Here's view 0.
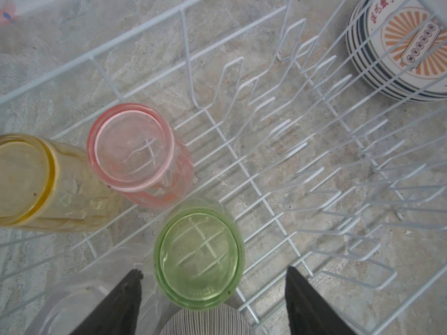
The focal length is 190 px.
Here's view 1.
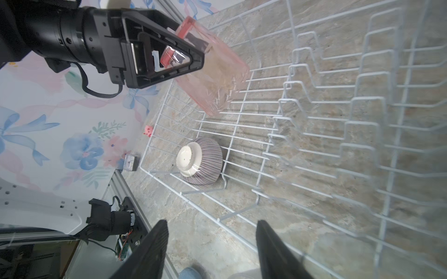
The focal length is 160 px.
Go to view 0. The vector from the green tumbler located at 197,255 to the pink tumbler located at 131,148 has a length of 86 mm.
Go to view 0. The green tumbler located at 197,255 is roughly 62 mm across.
